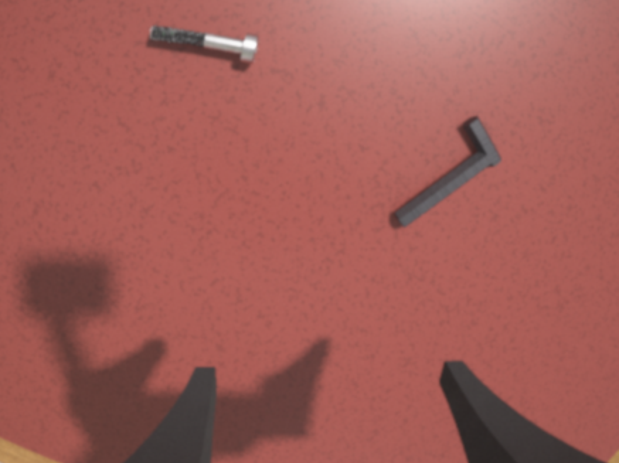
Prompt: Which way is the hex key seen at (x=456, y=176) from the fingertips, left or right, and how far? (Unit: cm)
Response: Approximately 5.8 centimetres to the right.

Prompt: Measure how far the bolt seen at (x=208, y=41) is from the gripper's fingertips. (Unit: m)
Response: Looks like 0.122 metres.

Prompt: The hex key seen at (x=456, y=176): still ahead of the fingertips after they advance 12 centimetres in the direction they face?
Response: No

